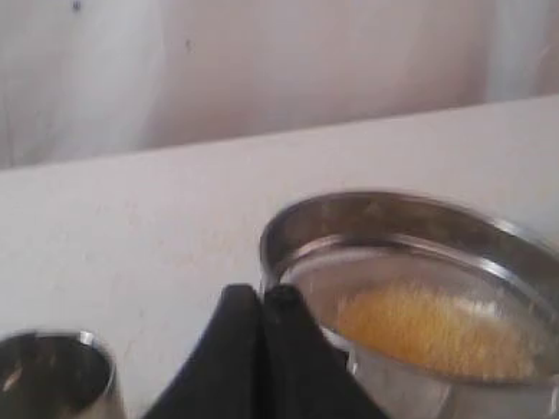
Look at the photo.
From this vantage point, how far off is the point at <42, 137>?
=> 712 millimetres.
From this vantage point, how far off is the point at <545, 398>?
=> 365 millimetres.
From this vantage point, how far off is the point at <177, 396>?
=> 84 millimetres.
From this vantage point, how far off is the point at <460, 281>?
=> 519 millimetres.
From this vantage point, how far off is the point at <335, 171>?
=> 699 millimetres.
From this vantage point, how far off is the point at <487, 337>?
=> 468 millimetres.
